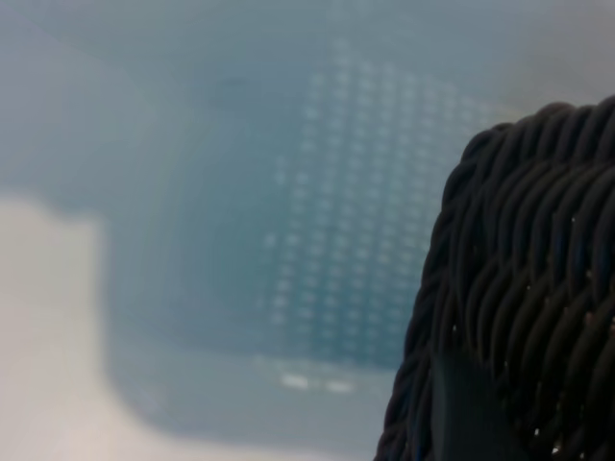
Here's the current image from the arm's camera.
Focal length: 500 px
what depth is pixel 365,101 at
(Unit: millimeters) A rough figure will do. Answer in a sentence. The depth is 139 mm.
